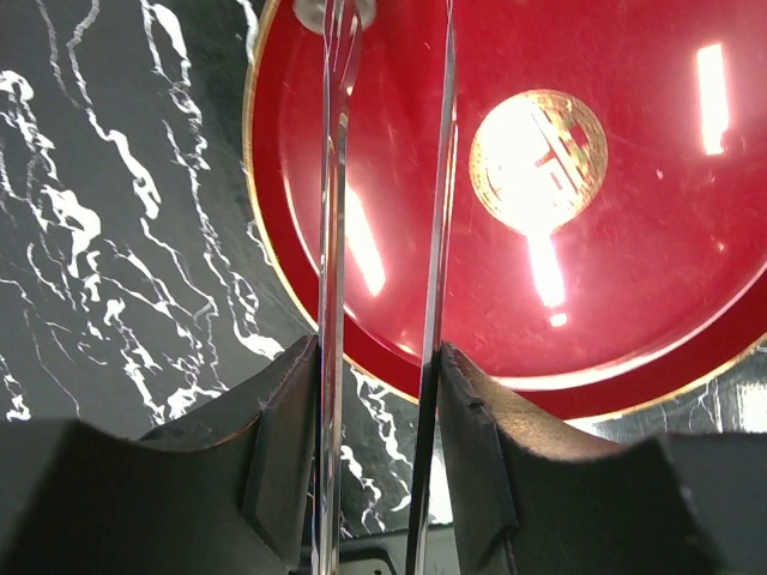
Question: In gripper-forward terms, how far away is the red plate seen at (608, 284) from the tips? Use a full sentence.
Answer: The approach depth from the fingertips to the red plate seen at (608, 284) is about 9.4 centimeters.

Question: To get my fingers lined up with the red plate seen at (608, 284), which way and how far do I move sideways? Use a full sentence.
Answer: The horizontal offset in the image from the tool tip to the red plate seen at (608, 284) is 12.9 centimeters right.

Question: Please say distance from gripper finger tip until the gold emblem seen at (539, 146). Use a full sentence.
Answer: The distance from the fingertips to the gold emblem seen at (539, 146) is 15.7 centimeters.

